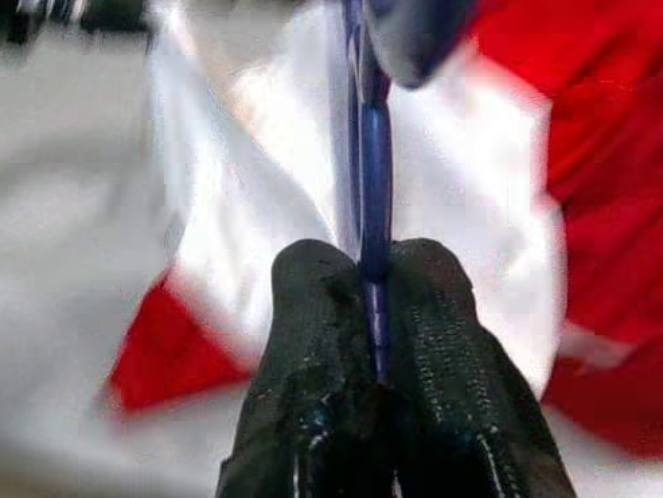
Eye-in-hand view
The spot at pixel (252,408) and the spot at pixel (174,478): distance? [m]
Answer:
0.185 m
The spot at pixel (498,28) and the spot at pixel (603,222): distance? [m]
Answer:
0.162 m
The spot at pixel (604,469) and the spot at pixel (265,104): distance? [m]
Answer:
0.219 m
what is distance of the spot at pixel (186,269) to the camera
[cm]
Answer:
26.7 cm
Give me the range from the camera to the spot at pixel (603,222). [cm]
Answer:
22.5 cm
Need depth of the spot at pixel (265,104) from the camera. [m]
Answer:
0.272 m
